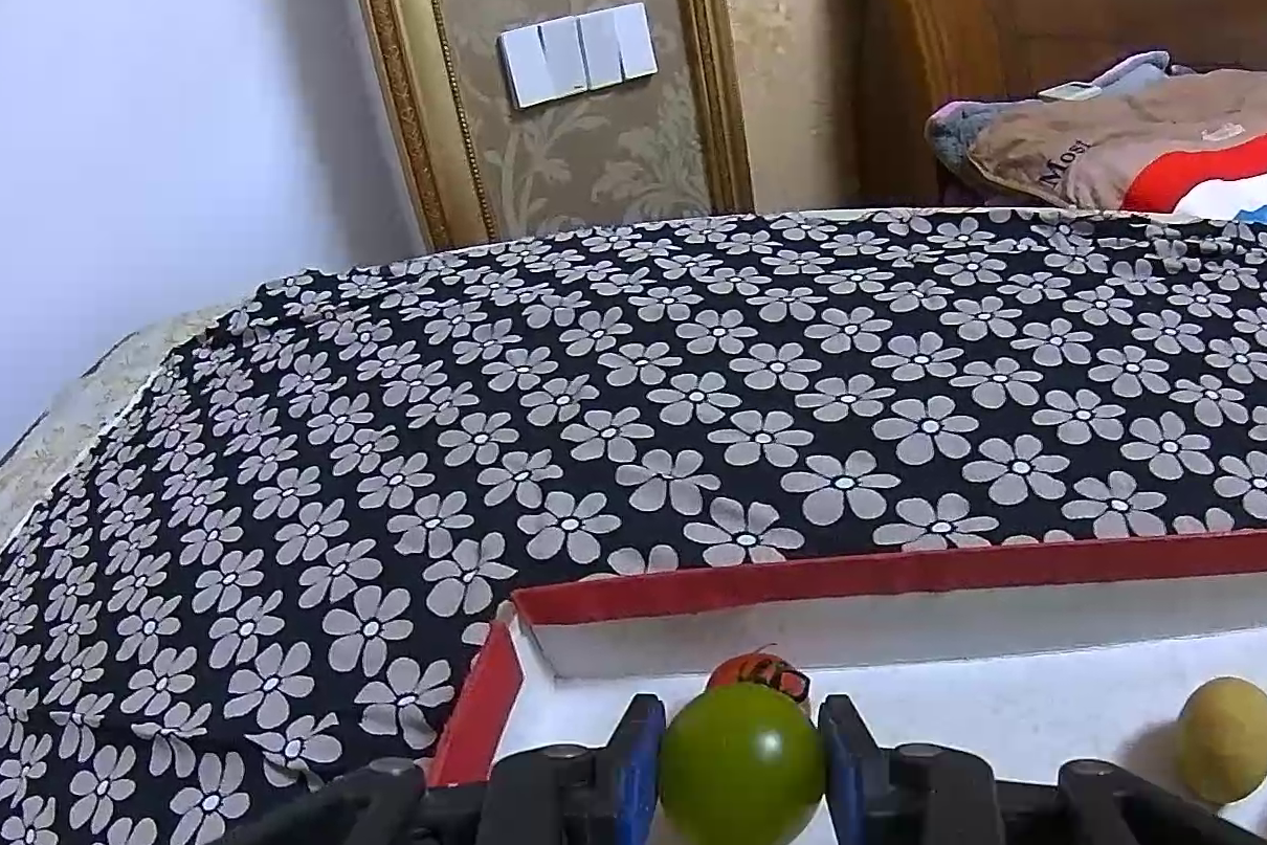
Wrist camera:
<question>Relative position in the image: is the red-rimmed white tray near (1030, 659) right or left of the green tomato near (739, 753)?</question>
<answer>Right.</answer>
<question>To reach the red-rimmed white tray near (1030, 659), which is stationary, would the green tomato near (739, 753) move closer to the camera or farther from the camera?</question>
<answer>Farther.</answer>
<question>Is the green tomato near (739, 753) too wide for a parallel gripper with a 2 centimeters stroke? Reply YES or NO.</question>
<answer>YES.</answer>
